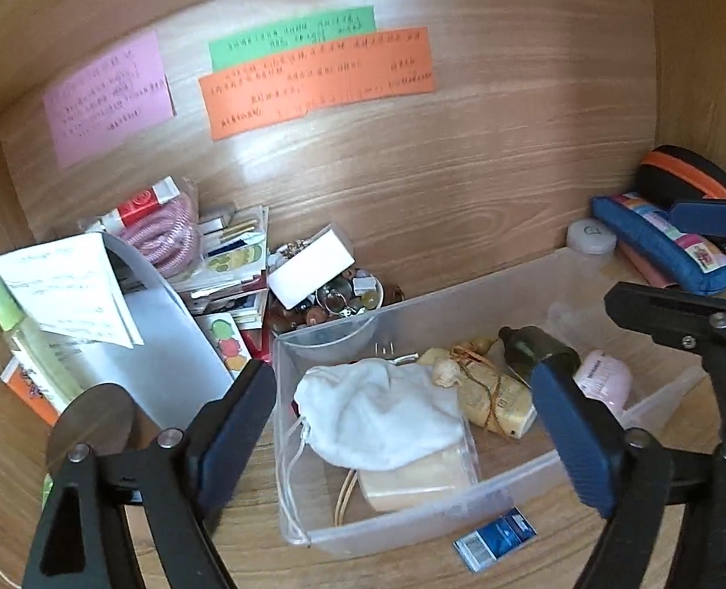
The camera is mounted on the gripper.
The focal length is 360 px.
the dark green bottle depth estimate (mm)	230
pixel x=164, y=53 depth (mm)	230
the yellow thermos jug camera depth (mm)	Yellow thermos jug not visible
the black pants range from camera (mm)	No black pants in this image
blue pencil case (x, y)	x=671, y=251
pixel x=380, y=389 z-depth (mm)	203
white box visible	Yes
